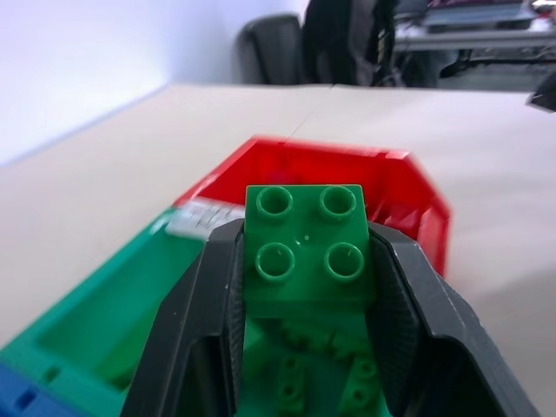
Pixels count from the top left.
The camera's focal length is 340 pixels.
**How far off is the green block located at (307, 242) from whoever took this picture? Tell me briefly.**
Roughly 8.6 cm from the viewpoint.

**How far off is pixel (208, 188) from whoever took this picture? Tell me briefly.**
Roughly 26.9 cm from the viewpoint.

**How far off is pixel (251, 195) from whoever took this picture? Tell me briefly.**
Roughly 9.3 cm from the viewpoint.

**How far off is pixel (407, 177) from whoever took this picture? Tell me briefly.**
Roughly 27.0 cm from the viewpoint.

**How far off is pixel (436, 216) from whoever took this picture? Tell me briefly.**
Roughly 26.0 cm from the viewpoint.

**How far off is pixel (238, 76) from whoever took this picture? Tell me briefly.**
Roughly 90.5 cm from the viewpoint.

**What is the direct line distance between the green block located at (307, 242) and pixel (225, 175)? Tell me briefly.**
Best guess: 20.9 cm.

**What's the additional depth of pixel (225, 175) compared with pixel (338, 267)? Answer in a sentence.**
It's 20.3 cm farther away.

